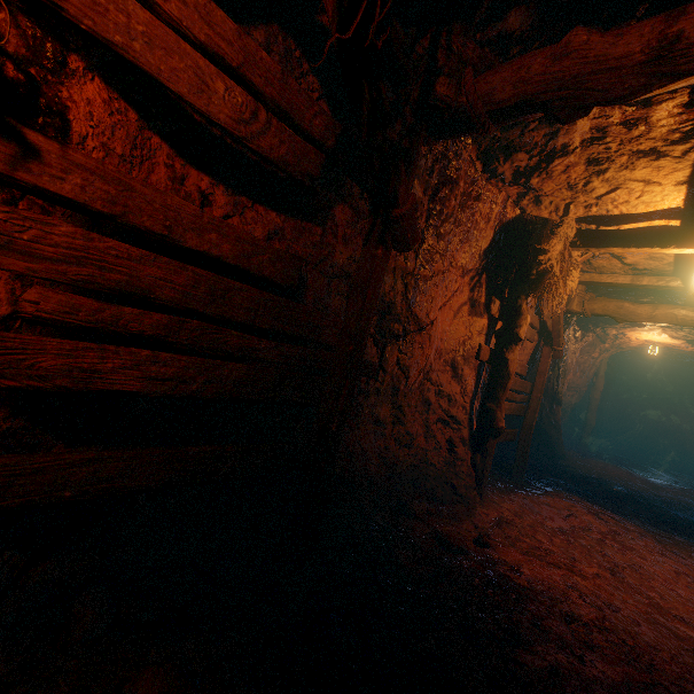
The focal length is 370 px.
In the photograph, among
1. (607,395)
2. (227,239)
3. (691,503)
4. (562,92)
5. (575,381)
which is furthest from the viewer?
(607,395)

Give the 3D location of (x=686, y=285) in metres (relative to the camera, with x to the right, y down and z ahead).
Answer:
(5.62, -1.03, 6.00)

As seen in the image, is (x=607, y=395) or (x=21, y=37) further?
(x=607, y=395)

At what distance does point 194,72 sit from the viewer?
71.5 inches

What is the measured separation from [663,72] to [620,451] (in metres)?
20.5

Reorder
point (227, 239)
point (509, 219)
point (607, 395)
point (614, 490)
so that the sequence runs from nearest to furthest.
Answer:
point (227, 239), point (509, 219), point (614, 490), point (607, 395)

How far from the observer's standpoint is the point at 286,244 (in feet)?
8.99

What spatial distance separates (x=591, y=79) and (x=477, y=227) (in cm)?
291

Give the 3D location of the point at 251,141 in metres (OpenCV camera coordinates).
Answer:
(-0.55, -1.18, 2.11)

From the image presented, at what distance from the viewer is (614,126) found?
11.1 ft

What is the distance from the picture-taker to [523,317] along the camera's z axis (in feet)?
18.0

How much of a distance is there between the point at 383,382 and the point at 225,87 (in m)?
2.96

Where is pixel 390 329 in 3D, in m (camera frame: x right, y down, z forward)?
(0.48, -0.19, 3.98)

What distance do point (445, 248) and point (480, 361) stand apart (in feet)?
6.51

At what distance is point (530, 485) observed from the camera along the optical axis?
24.8ft

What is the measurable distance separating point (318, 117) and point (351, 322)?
140 centimetres

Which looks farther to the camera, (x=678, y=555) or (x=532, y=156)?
(x=678, y=555)

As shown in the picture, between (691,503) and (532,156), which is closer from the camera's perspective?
(532,156)

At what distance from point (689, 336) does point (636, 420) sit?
29.3ft

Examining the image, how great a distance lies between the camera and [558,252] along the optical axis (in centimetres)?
522

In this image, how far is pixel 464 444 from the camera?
18.0ft

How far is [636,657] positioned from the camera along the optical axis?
2.65 meters

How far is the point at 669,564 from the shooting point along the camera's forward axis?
4978 millimetres
